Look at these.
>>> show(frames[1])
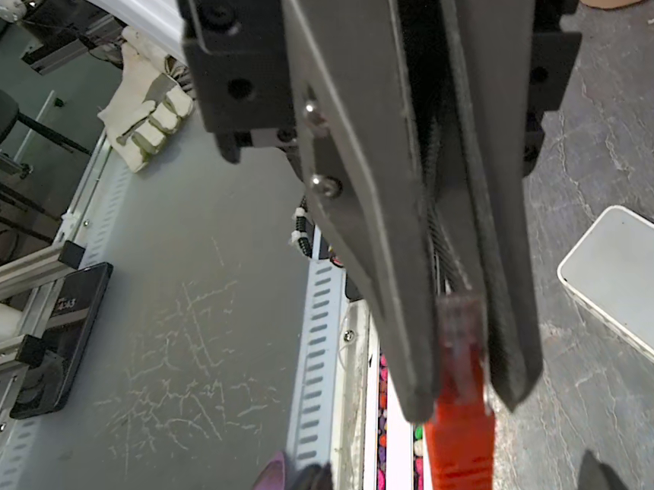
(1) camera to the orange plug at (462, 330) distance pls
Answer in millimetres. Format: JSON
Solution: {"answer_mm": 92}
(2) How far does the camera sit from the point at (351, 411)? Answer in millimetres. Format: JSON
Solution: {"answer_mm": 422}
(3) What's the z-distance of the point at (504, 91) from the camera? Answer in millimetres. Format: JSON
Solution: {"answer_mm": 95}
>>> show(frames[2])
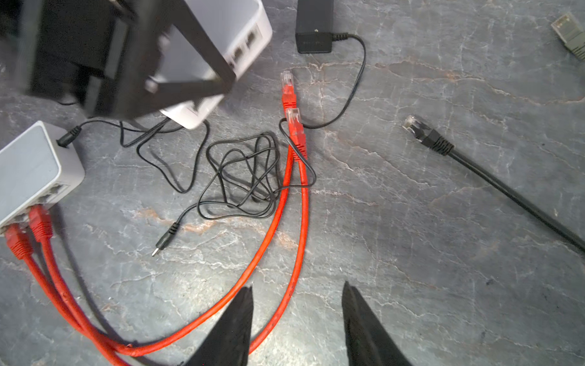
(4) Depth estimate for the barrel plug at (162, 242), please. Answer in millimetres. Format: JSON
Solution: {"answer_mm": 204}
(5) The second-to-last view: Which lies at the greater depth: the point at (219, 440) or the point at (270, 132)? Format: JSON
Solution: {"answer": "point at (219, 440)"}
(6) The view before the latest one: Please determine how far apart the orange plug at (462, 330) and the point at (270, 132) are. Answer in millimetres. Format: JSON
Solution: {"answer_mm": 84}
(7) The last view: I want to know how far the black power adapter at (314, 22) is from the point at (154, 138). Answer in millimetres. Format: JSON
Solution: {"answer_mm": 195}
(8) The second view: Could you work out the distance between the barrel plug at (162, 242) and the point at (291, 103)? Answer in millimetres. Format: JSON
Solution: {"answer_mm": 172}
